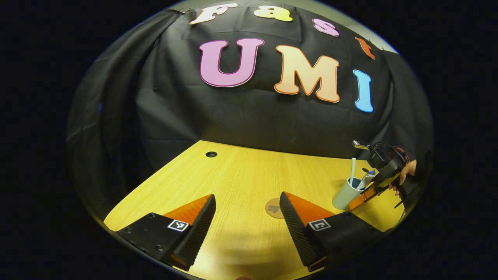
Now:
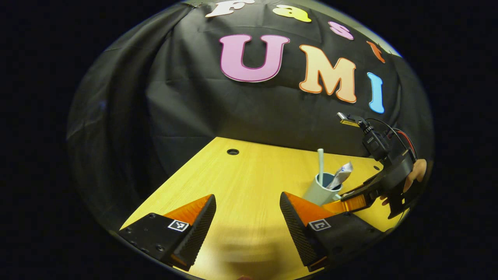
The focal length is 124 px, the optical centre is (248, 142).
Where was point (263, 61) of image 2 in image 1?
[238, 65]
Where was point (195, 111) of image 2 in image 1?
[178, 116]
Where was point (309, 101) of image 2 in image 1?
[286, 103]
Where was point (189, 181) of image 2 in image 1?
[166, 180]
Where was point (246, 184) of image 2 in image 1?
[215, 184]
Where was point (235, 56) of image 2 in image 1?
[212, 63]
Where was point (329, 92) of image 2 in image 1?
[307, 93]
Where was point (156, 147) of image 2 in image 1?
[146, 149]
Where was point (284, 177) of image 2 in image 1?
[256, 179]
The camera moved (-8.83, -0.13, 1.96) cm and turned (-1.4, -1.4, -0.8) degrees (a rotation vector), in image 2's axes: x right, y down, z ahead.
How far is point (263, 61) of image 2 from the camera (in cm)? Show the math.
Match in image 1: (238, 65)
Lens distortion: too large to triangulate
Estimated depth ≈ 42.6 cm
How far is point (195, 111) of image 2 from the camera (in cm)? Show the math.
Match in image 1: (178, 116)
Lens distortion: too large to triangulate
Estimated depth ≈ 53.7 cm
